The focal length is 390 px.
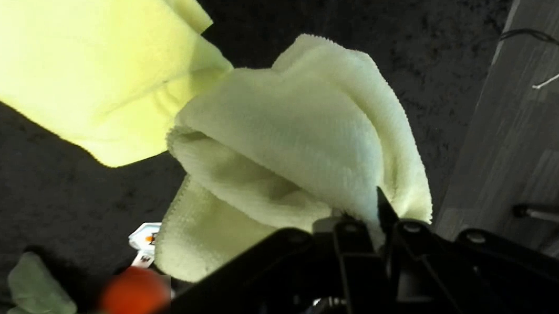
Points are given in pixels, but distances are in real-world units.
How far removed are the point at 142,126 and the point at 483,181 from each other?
168.2 cm

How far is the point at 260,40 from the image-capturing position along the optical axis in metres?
0.373

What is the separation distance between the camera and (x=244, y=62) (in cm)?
37.8

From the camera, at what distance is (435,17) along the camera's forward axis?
0.408 meters

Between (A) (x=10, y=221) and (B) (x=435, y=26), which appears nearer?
(A) (x=10, y=221)

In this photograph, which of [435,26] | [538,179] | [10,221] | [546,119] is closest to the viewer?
[10,221]

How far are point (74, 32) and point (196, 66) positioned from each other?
9.3 cm

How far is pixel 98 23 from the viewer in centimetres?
29.9

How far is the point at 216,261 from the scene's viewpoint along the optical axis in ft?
0.652

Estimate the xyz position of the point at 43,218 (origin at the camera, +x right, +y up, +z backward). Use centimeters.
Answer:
(-23.4, -6.1, -38.8)

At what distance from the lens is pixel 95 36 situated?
30.3cm

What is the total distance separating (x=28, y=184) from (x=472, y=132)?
156.1 cm

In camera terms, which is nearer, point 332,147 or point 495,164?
point 332,147

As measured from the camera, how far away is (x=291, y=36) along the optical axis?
379mm

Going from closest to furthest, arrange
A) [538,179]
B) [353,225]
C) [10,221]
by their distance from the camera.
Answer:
[353,225] → [10,221] → [538,179]

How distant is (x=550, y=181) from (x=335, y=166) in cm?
209.9

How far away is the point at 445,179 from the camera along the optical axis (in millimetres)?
509

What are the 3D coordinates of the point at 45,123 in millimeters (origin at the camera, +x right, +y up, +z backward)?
(-197, 28, -331)

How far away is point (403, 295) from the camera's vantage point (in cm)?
12.1

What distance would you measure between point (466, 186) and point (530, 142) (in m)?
0.345

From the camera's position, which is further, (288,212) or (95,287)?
(95,287)

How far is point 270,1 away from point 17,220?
0.324 meters

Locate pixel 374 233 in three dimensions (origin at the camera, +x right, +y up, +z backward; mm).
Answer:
(35, -28, -140)
